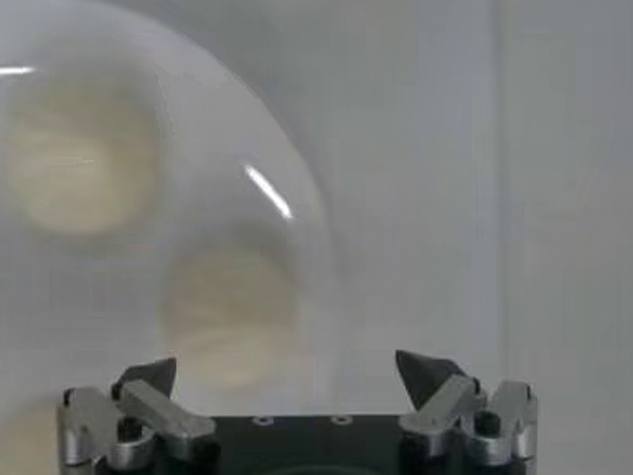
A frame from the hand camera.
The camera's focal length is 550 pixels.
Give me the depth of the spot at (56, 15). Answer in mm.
Roughly 251 mm

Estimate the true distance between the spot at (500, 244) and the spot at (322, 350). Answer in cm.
Roughly 19.6 cm

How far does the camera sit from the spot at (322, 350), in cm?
Roughly 33.2 cm

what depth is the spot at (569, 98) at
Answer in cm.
Roughly 43.5 cm

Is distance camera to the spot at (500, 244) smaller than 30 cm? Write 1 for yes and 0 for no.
0

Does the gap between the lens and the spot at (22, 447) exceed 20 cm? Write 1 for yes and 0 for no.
1

